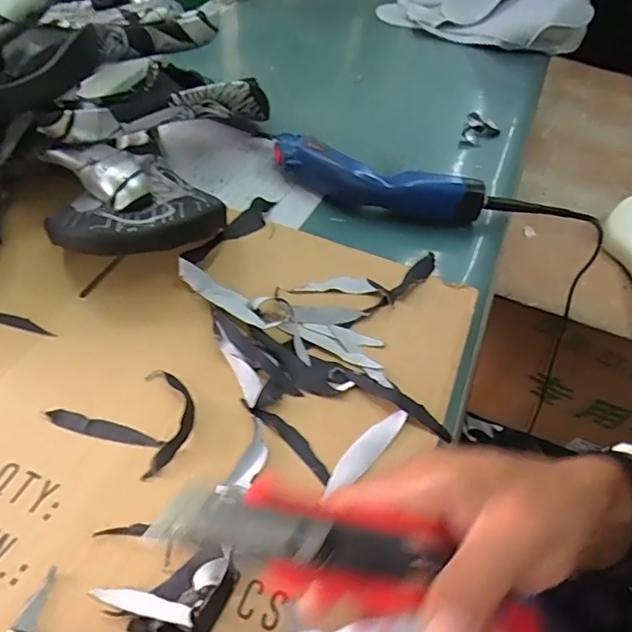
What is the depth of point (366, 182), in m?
0.499
